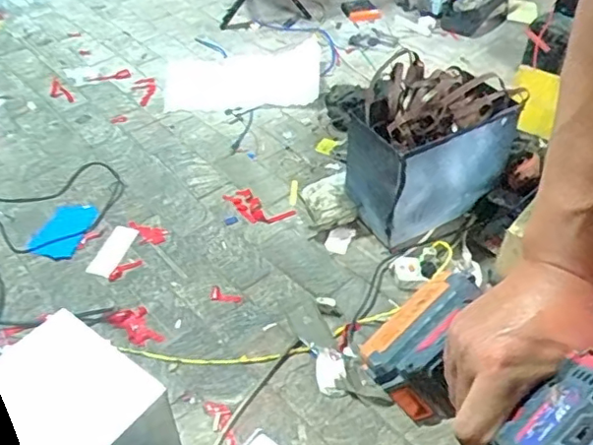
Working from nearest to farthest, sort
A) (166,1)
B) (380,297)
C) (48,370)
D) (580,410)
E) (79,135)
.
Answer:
1. (580,410)
2. (48,370)
3. (380,297)
4. (79,135)
5. (166,1)

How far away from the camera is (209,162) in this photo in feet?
5.287

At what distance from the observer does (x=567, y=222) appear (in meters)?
0.362

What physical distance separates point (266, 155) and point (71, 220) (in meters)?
0.557

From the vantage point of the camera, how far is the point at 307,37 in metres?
2.119

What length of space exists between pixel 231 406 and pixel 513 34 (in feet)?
5.464

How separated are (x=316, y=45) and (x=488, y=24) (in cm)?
67.8

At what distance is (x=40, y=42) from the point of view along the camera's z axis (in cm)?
227.6

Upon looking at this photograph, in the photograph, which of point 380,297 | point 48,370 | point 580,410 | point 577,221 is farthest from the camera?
point 380,297

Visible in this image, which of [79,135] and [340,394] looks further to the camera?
[79,135]

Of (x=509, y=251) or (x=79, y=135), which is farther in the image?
(x=79, y=135)

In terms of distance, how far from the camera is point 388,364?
458 mm

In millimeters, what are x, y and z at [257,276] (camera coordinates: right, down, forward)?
(-92, 125, 1320)

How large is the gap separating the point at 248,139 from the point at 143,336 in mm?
711

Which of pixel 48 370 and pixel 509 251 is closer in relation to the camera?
pixel 48 370

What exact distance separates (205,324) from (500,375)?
3.124 ft

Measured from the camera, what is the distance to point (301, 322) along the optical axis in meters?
1.198

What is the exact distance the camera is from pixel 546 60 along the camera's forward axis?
5.871 ft

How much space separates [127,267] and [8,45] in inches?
57.21

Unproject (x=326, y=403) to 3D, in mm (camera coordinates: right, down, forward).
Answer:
(59, 347, 1090)

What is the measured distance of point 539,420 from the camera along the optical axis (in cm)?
30.6

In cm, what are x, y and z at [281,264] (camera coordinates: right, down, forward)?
(-3.5, 9.9, 134.4)

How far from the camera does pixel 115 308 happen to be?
4.078 feet
